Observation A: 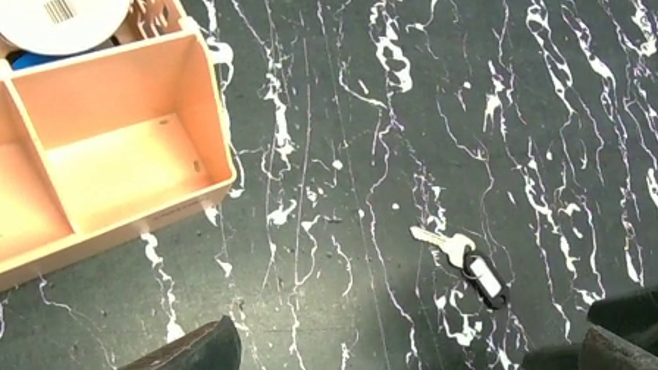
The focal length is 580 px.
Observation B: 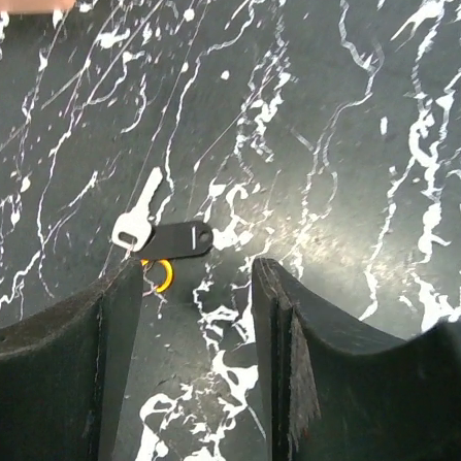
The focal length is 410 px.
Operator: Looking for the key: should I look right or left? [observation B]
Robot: Left.
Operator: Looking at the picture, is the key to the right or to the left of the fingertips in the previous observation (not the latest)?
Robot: Right.
